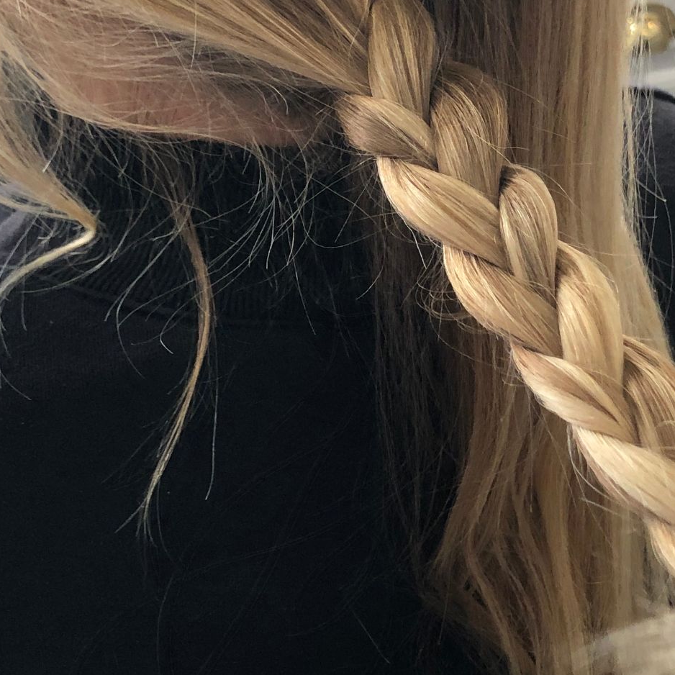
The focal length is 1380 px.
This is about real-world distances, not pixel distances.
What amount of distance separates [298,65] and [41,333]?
151 mm

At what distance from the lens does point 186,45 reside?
1.83 feet

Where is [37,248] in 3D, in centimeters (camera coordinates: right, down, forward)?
(-13, -4, 59)

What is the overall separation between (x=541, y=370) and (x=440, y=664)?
0.29 m

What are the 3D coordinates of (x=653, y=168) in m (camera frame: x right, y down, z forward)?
(0.18, -0.09, 0.76)

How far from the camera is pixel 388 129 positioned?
505 millimetres

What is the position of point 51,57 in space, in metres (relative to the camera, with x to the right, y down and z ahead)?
(-0.13, -0.12, 0.60)

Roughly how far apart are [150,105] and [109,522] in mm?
177

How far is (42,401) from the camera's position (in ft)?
1.83

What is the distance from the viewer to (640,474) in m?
0.40

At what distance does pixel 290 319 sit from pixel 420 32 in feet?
0.46

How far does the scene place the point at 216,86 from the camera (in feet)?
1.93

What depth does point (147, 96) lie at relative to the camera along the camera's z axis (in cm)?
60

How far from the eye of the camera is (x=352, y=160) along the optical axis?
1.97ft

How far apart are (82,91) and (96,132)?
2 cm

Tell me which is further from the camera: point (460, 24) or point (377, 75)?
point (460, 24)

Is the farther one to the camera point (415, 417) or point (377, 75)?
point (415, 417)

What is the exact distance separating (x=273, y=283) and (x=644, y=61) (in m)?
0.77

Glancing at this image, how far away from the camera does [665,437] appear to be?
0.43 metres

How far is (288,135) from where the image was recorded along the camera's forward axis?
0.60 meters
